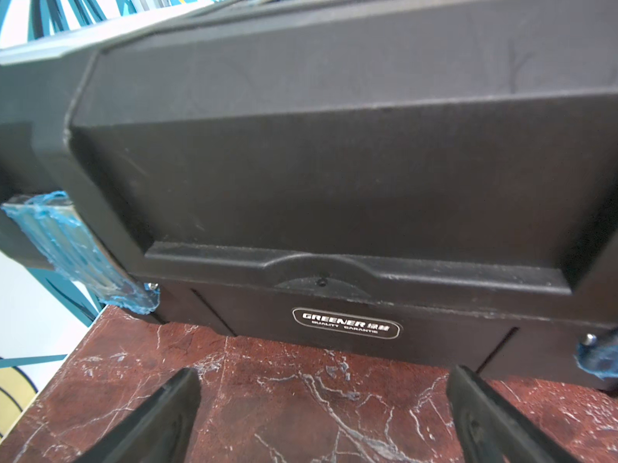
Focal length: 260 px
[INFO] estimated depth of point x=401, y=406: 16.0 cm
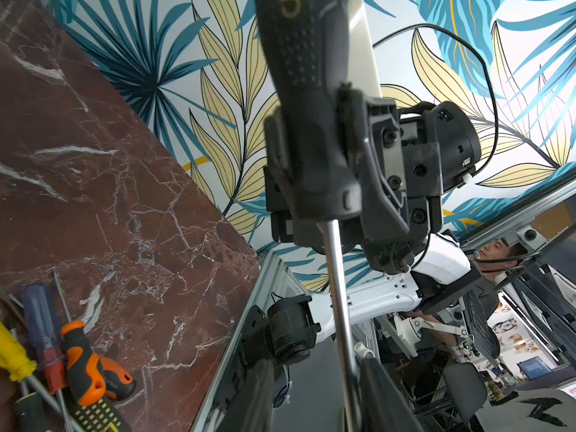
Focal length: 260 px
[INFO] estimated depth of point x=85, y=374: 27.0 cm
